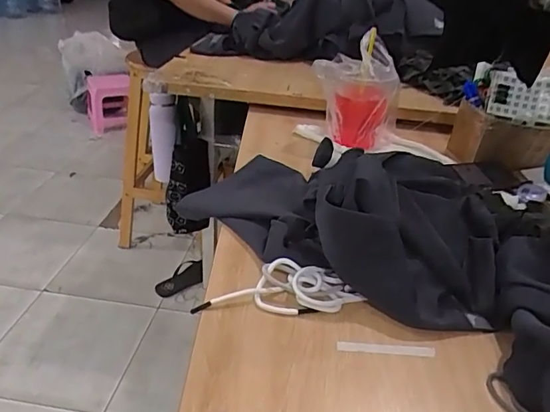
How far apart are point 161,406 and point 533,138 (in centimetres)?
108.1

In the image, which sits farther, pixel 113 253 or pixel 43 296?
pixel 113 253

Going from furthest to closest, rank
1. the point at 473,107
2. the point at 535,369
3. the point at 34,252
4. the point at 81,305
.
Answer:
the point at 34,252
the point at 81,305
the point at 473,107
the point at 535,369

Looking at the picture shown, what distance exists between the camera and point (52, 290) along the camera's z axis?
1.653 metres

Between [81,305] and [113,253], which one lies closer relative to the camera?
[81,305]

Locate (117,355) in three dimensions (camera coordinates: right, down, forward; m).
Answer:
(-0.474, 0.450, 1.445)

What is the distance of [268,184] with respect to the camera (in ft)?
2.423

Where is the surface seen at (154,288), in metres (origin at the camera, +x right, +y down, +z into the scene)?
(-0.414, 0.281, 1.642)

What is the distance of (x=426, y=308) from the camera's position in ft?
1.653

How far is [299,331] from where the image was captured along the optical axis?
50.3cm

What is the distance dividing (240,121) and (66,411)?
2.847ft

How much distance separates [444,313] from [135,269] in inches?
55.87

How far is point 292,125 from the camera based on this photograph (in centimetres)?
97.3

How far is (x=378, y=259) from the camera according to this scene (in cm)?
51.2

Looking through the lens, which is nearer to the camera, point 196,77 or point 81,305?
point 196,77

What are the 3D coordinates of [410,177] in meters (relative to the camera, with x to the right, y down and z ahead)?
(0.174, -0.037, 0.614)

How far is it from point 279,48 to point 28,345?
112.2 cm

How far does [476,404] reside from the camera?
17.14 inches

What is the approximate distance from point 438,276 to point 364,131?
1.323ft

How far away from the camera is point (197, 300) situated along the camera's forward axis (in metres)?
1.599

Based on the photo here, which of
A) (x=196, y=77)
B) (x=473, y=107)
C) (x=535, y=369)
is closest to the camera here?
(x=535, y=369)

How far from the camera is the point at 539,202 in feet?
2.431

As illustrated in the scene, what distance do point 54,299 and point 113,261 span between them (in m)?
0.259
